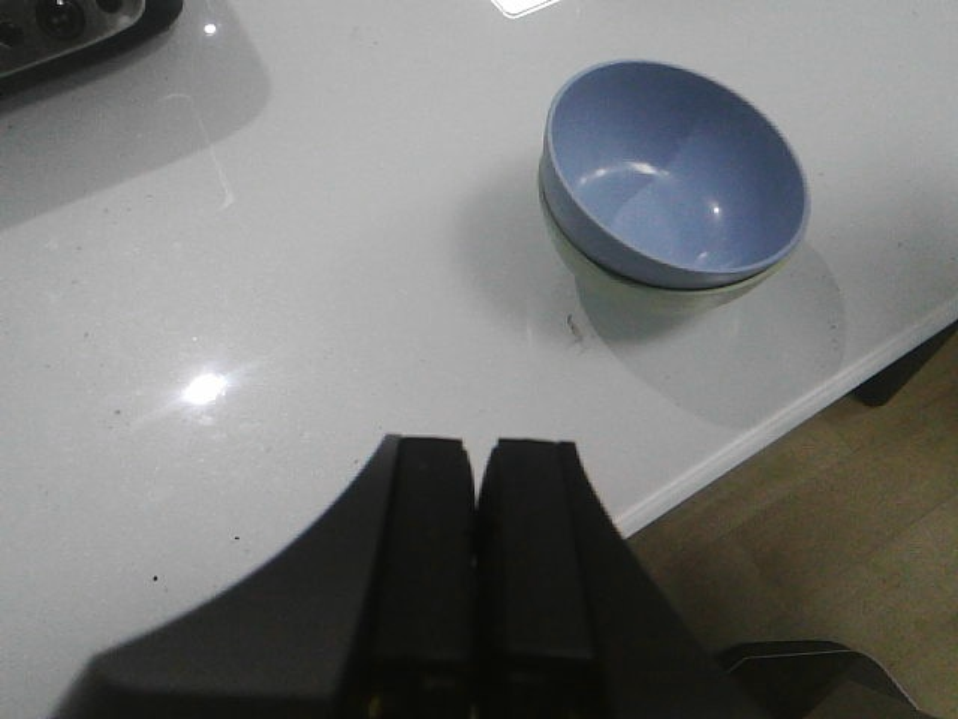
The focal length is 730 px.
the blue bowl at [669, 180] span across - 13.2 cm
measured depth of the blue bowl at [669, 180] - 41.1 cm
